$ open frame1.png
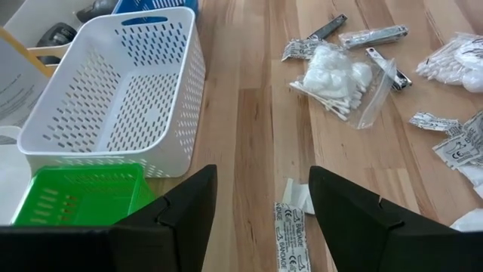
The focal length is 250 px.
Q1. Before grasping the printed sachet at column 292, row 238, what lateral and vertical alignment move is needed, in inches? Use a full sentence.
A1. In the wrist camera view, aligning the jaws with the printed sachet at column 292, row 238 takes a move of 1.4 inches to the right and 4.4 inches down.

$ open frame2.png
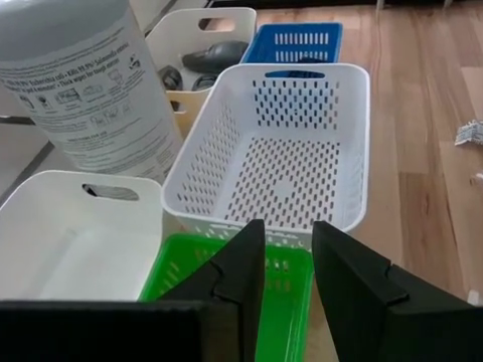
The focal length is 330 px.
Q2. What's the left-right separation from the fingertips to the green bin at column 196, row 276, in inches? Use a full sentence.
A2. The arm's lateral step to align the jaws with the green bin at column 196, row 276 is 0.9 inches to the left.

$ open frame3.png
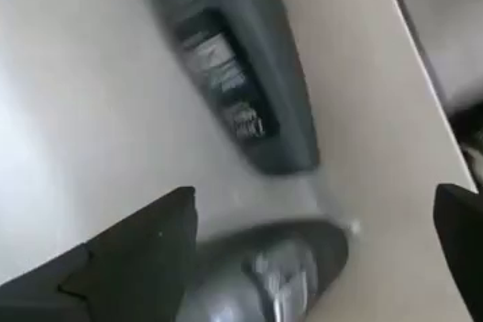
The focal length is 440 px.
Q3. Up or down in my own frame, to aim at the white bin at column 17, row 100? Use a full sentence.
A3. To point straight at the white bin at column 17, row 100, the robot's hand shifts in its camera picture up.

